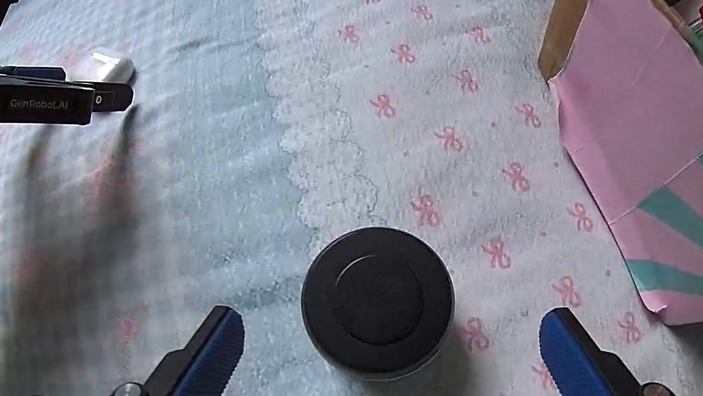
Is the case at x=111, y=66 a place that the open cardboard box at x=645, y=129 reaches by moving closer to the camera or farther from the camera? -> Farther.
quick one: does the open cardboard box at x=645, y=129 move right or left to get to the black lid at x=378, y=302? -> Left.
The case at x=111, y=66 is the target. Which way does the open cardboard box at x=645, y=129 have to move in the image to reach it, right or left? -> Left.
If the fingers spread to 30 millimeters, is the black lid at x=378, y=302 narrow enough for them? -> No.
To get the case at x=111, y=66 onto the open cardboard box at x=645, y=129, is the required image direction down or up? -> Down.
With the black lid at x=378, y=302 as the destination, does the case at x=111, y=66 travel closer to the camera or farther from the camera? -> Closer.
